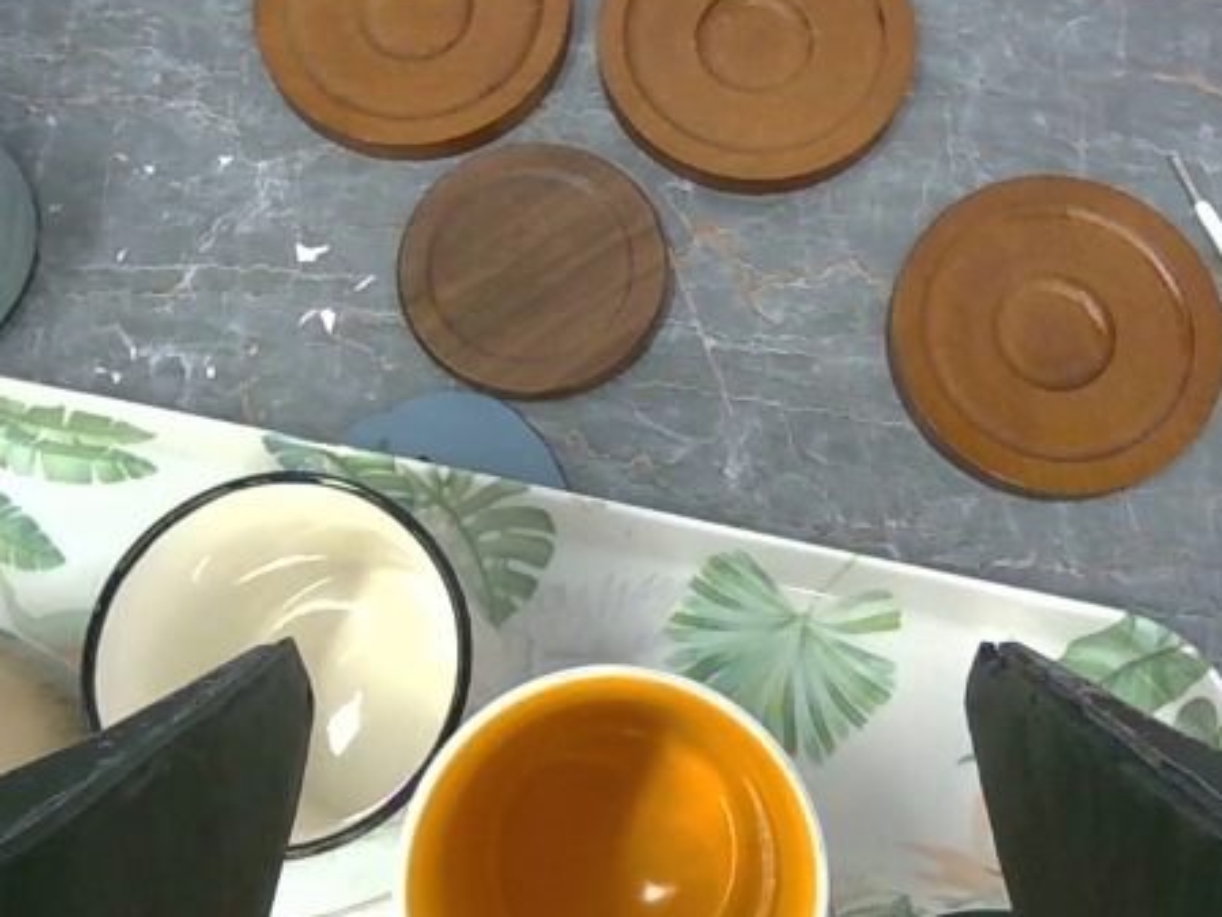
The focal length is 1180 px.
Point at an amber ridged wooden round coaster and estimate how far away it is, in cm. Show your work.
Pixel: (1057, 338)
Edges: (1057, 178), (1057, 493)
Span in the image = 493 - 178 = 315 px
Real span: about 10.8 cm
Distance = focal length * real span / span in the image = 1180 * 10.8 / 315 = 40.5 cm
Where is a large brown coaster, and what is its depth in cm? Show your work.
Pixel: (752, 14)
Edges: (600, 44), (915, 44)
Span in the image = 915 - 600 = 315 px
Real span: about 10.8 cm
Distance = focal length * real span / span in the image = 1180 * 10.8 / 315 = 40.5 cm
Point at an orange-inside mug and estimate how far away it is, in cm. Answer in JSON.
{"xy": [616, 863], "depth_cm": 34.4}
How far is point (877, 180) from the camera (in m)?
0.403
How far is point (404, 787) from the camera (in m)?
0.262
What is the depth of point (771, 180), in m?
0.394
